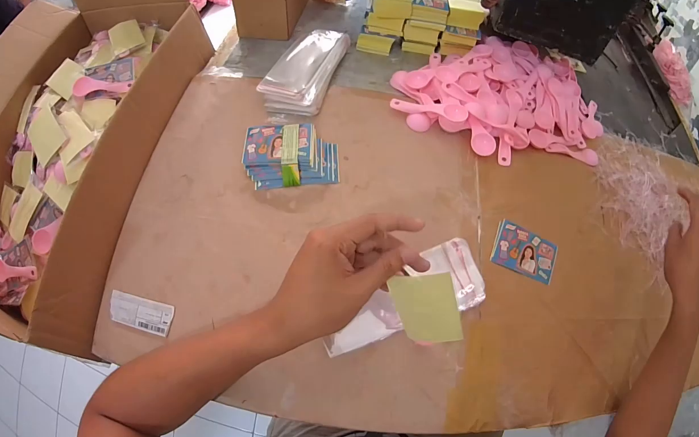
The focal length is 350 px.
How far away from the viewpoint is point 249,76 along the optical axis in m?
0.52

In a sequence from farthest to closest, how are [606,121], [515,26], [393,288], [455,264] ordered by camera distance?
1. [606,121]
2. [515,26]
3. [455,264]
4. [393,288]

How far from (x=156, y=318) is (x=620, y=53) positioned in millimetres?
1173

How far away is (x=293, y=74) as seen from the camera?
486 millimetres

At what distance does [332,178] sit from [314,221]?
0.06 m

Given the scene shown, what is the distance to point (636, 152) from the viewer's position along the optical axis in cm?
50.4

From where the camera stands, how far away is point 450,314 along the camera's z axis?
0.31 metres

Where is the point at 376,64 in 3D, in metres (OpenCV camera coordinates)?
(0.044, -0.261, 0.552)

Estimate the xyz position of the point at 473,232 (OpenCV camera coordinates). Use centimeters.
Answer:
(15.5, 1.9, 42.0)

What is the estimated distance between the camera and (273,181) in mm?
432

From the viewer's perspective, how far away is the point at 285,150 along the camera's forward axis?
1.425 ft

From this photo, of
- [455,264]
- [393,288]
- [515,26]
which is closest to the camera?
[393,288]

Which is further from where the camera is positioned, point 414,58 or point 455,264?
point 414,58

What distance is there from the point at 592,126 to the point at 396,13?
407mm

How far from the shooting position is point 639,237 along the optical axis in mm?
424

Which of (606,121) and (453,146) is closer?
(453,146)

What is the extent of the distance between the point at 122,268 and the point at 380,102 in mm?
433

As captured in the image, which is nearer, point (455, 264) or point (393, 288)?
point (393, 288)

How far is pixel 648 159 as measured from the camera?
0.50 m

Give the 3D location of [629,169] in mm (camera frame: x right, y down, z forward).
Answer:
(509, -80, 483)

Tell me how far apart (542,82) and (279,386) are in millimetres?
602

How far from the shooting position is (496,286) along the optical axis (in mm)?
394

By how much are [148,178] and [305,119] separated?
239 mm
